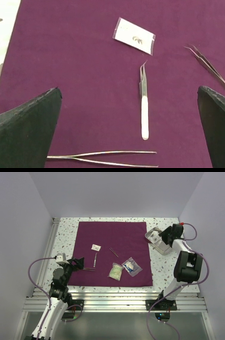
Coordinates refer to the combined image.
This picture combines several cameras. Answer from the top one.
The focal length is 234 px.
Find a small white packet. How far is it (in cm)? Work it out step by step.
Position in the image: (134, 34)
Endpoints: (115, 27), (153, 44)
Size in the image = sqrt((153 - 115)^2 + (44 - 27)^2) = 42 px
Real size: about 7.0 cm
Distance = focal length * real size / size in the image = 234 * 7.0 / 42 = 39.0 cm
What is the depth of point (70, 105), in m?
0.28
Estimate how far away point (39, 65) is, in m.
0.30
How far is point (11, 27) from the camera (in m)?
0.31
